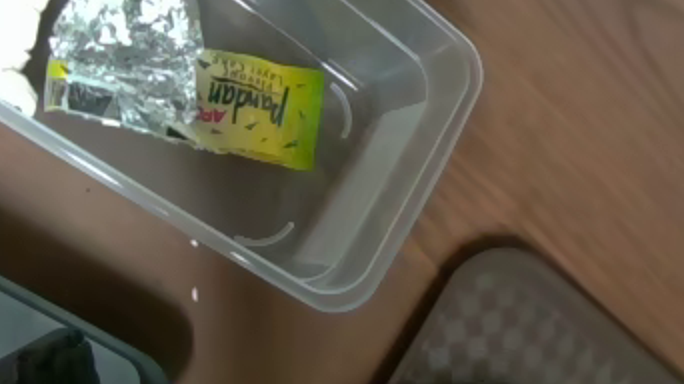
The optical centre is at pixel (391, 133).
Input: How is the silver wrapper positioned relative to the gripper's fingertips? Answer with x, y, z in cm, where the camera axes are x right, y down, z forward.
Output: (-11.8, -7.4, 19.8)
